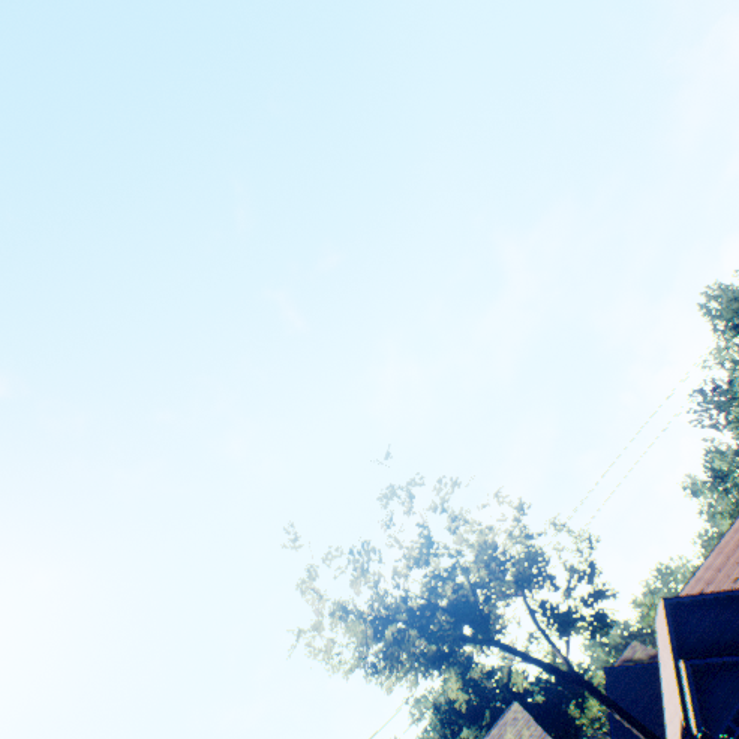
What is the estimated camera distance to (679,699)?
2456cm

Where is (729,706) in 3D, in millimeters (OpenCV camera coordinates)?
(18354, 17254, 23247)

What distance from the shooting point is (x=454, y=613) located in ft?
75.6

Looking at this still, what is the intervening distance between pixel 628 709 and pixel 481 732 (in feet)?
52.5

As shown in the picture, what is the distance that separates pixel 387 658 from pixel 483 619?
21.2ft

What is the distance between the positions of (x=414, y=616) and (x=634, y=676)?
44.3 metres

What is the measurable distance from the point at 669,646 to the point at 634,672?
104ft

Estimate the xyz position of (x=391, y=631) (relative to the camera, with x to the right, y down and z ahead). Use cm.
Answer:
(114, 1301, 2271)

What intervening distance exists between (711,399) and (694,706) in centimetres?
1966

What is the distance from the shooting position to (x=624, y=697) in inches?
1926

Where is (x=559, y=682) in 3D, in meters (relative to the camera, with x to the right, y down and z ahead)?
(25.05, 41.28, 60.01)

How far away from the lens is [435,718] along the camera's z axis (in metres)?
60.9

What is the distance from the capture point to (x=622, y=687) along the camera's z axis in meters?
49.5

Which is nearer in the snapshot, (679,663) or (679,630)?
(679,663)

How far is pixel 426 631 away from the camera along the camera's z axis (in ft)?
65.3

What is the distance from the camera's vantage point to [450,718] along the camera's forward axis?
196 ft

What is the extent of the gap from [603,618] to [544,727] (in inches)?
1815

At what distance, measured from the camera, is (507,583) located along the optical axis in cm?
2627

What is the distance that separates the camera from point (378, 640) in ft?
72.6
